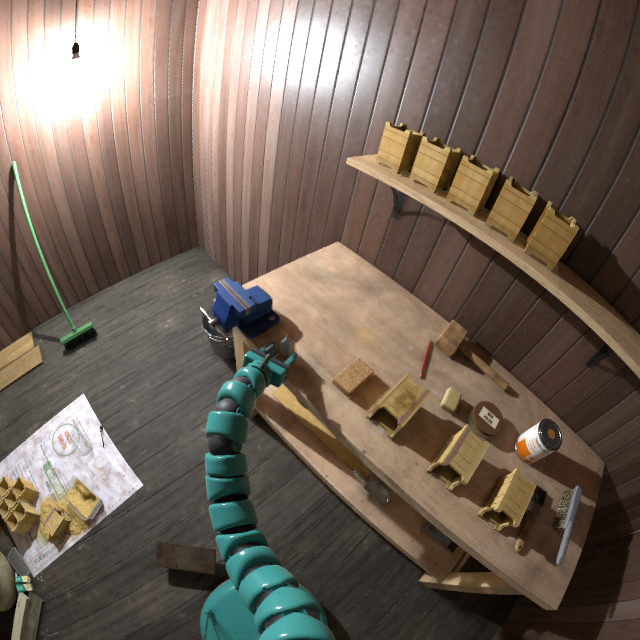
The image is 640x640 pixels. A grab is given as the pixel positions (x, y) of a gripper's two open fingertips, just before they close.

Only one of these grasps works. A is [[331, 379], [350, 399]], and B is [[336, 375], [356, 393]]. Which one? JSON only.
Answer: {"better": "B", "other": "off_balance"}

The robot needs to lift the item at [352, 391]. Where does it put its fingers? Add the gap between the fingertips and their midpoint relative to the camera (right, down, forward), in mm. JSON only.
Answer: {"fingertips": [[342, 368], [363, 388]], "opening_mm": 87, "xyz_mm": [93, 166, 852]}

